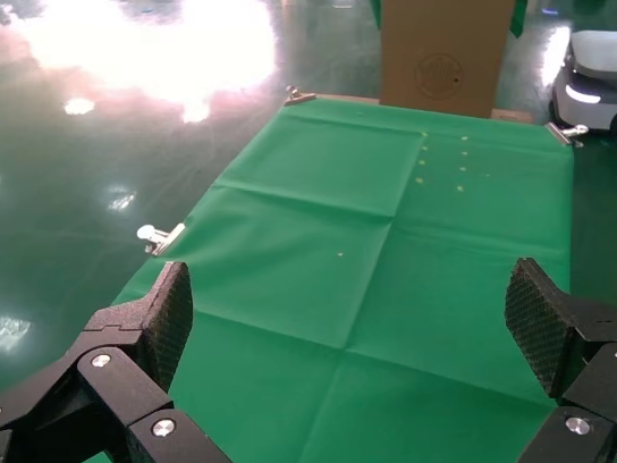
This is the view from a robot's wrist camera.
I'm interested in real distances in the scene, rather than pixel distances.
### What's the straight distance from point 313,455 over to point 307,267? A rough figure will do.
10 inches

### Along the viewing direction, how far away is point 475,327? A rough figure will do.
24 inches

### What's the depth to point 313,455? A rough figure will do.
20 inches

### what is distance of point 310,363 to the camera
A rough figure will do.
23 inches

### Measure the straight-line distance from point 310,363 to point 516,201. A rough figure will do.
17 inches

